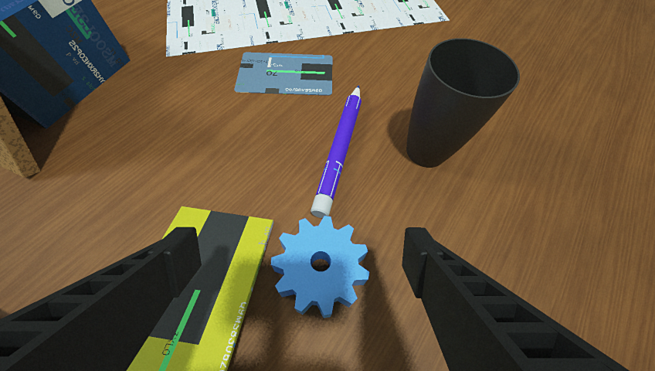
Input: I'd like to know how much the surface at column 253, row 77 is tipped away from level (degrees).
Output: 0
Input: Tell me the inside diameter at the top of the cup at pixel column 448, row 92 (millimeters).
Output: 47
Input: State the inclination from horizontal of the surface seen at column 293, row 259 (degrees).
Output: 0
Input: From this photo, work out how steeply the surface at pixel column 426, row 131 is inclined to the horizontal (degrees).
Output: 83
